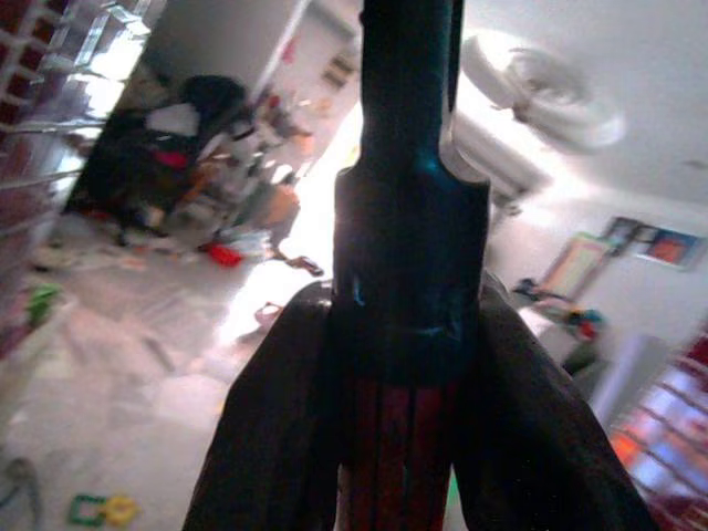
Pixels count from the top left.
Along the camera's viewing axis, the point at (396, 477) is 74 millimetres out.
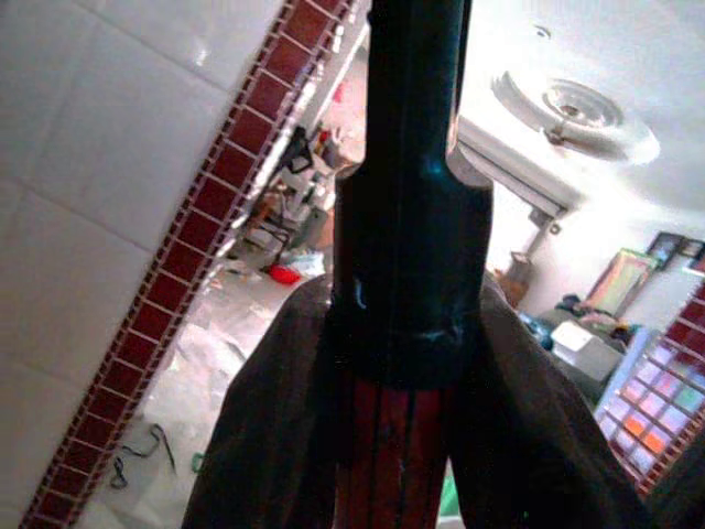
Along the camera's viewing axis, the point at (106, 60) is 498 millimetres out.
